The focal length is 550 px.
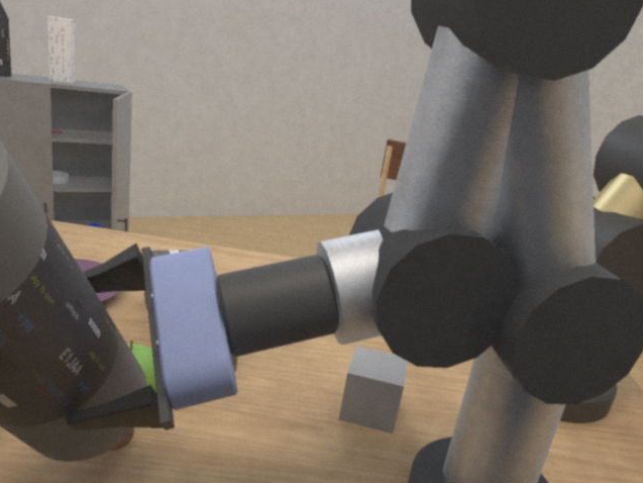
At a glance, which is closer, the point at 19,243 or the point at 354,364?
the point at 19,243

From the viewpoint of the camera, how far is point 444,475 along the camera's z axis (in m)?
0.445

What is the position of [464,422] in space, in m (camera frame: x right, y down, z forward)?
(0.110, 0.139, 0.416)

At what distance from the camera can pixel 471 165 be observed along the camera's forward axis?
32.0 centimetres

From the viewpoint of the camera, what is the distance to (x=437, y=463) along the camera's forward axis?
1.509 ft

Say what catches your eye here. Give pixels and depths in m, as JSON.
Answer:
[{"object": "bottle", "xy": [23, 308], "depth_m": 0.253}, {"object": "cube", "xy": [373, 389], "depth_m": 0.534}]

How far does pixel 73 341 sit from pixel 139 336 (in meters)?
0.369

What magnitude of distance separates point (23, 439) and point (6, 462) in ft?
0.430

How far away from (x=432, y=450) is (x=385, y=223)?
8.87 inches

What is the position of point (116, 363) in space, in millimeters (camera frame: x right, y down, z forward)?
(-128, 76, 351)

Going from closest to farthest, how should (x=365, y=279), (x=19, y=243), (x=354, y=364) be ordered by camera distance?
(x=19, y=243) < (x=365, y=279) < (x=354, y=364)

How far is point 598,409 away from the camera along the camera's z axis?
0.598 m

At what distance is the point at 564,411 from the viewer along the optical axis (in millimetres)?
596

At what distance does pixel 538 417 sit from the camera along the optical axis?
0.381 metres

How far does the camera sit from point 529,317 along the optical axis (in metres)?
0.331

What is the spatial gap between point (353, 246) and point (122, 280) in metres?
0.160

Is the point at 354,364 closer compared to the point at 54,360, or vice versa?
the point at 54,360

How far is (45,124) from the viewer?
2.007 metres
